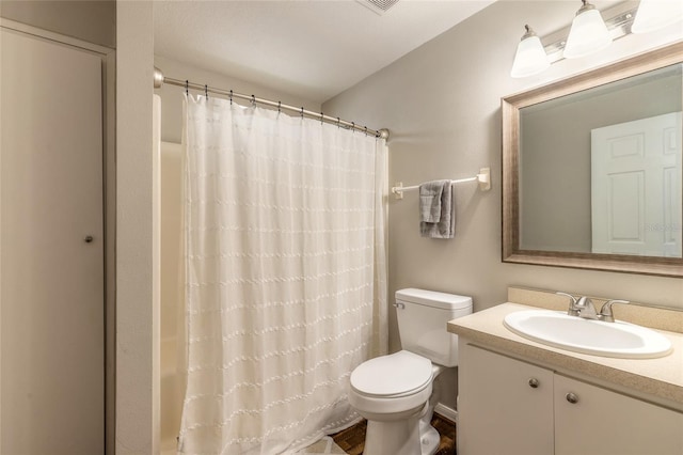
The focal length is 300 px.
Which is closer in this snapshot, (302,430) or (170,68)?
(302,430)

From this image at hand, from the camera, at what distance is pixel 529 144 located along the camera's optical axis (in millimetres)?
1536

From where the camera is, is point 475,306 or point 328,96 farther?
point 328,96

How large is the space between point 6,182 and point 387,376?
1.77m

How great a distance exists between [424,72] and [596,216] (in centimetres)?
133

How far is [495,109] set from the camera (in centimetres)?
165

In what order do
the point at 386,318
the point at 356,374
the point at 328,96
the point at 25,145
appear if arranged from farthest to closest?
1. the point at 328,96
2. the point at 386,318
3. the point at 356,374
4. the point at 25,145

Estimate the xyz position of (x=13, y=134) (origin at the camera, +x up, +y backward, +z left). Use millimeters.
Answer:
(350, -1123, 1229)

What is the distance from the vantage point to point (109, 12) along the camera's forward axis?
4.44 ft

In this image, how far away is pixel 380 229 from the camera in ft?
7.27

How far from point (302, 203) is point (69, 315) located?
1.16 meters

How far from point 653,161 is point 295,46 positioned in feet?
6.55

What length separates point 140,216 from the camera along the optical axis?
3.05ft

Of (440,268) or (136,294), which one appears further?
(440,268)

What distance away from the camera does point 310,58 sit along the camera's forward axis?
215cm

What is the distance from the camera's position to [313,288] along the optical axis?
5.96ft

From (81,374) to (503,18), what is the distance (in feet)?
8.63

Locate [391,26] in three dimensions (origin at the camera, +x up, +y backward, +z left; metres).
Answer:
(1.23, -1.83, -0.30)

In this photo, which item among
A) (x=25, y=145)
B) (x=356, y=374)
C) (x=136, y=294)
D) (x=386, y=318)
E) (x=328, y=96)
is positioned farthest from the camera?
(x=328, y=96)

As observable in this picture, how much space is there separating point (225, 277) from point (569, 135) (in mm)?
1799

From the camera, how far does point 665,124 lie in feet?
3.78

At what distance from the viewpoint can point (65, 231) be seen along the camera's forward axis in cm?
122

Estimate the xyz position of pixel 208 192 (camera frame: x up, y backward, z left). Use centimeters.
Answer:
(17, -150, 67)
